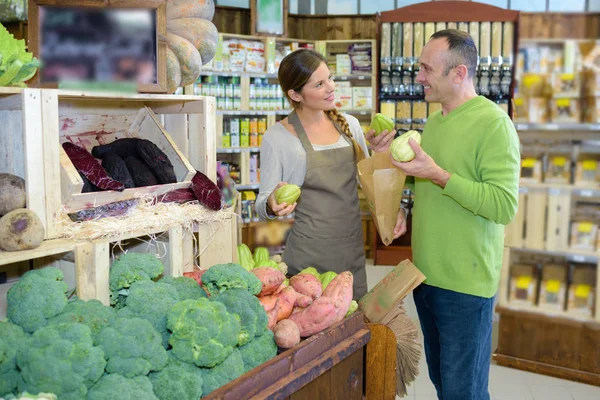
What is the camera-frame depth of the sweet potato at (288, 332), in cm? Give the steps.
Opposite edges: (286, 318), (286, 349)
Real span across the line of sight ~ 9.0 cm
Span in pixels = 349 - 318 = 31 px
Focal length ~ 610 px
Distance = focal length * real span / span in pixels = 610 * 9.0 / 31 = 177.1 cm
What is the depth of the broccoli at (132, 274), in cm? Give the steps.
Opposite edges: (110, 299), (161, 260)
Real span across the line of sight ~ 19.1 cm
Span in pixels = sqrt((161 - 110)**2 + (299 - 260)**2) = 64 px
Distance = focal length * real span / span in pixels = 610 * 19.1 / 64 = 182.0 cm
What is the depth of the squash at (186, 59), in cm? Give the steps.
Opposite edges: (169, 32), (187, 85)
Real span across the line of sight ~ 22.5 cm
Span in pixels = sqrt((187 - 169)**2 + (85 - 32)**2) = 56 px
Distance = focal length * real span / span in pixels = 610 * 22.5 / 56 = 245.1 cm
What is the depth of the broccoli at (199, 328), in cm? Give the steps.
Opposite edges: (167, 327), (240, 327)
Real span across the line of sight ~ 18.7 cm
Span in pixels = 240 - 167 = 73 px
Distance = focal length * real span / span in pixels = 610 * 18.7 / 73 = 156.3 cm
